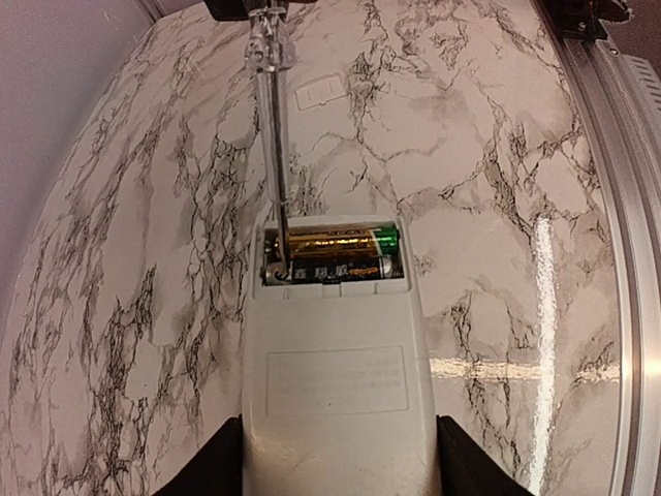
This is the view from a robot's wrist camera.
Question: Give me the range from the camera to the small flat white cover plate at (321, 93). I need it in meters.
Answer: 0.325

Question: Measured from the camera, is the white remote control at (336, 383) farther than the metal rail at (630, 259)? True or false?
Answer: False.

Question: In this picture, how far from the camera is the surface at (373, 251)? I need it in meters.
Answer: 0.115

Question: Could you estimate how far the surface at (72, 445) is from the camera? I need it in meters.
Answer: 0.249

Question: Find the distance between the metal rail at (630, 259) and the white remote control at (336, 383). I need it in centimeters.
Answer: 24.0

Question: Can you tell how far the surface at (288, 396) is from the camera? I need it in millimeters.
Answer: 87

